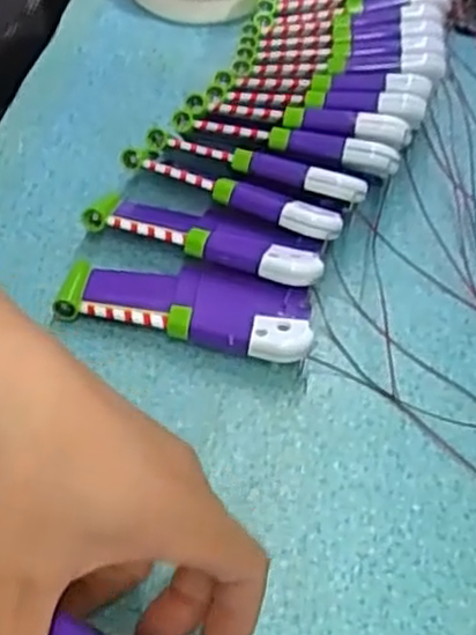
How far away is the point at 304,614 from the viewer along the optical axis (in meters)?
0.314

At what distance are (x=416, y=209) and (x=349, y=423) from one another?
0.408ft

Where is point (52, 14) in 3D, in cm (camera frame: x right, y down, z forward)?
(-17.2, -27.9, 74.2)

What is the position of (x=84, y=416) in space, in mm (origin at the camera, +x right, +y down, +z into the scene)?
(-44, 28, 230)

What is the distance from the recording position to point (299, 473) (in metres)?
0.350

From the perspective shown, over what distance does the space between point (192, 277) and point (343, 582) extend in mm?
153

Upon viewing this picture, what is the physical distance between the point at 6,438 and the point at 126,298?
0.171 metres

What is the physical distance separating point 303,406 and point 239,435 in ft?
0.110

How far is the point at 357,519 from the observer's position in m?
0.341

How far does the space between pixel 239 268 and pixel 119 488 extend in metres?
0.180

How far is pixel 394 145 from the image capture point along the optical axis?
42.3 cm

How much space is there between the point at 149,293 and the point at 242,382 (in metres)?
0.061

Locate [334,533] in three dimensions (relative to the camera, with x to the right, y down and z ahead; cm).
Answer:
(3.8, 8.7, 33.5)

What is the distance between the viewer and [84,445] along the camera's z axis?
227 mm

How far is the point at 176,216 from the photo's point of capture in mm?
411

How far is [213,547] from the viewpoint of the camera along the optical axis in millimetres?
255

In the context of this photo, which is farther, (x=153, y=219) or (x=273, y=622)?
(x=153, y=219)

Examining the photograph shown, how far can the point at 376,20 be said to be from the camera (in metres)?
0.497

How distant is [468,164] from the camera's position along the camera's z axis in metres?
0.470
